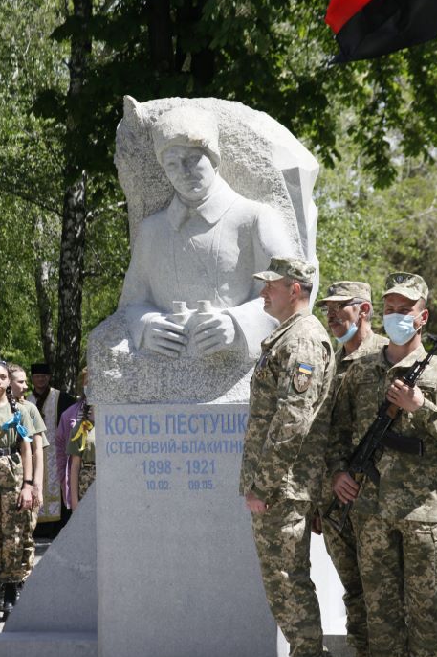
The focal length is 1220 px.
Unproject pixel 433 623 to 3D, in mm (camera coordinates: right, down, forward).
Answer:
(948, 1299, 5347)

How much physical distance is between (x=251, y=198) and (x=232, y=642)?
2.44m

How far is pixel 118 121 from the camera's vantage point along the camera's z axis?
14.0 metres

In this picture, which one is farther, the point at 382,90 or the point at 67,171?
the point at 382,90

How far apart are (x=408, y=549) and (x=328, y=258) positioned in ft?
73.7

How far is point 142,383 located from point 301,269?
4.11ft

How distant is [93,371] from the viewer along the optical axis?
21.5ft

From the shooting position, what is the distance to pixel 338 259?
91.4 ft

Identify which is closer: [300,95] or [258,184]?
[258,184]

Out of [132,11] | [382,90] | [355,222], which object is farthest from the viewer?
[355,222]

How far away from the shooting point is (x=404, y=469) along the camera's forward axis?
17.8ft

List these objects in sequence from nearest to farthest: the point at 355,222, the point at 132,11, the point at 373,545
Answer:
the point at 373,545 → the point at 132,11 → the point at 355,222

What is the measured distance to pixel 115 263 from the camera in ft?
76.4

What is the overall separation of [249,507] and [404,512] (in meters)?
0.69

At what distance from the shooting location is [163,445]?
6402mm

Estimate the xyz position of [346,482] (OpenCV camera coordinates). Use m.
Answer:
(0.58, 0.69, 5.49)

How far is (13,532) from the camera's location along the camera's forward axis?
9.40 meters

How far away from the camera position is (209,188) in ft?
21.9

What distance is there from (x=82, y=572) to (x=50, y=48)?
1959cm

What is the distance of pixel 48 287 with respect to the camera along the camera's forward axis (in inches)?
1043

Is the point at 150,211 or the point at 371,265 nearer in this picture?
the point at 150,211

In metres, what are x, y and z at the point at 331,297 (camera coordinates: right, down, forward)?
(0.57, -0.16, 6.18)

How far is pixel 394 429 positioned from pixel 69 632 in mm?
2566
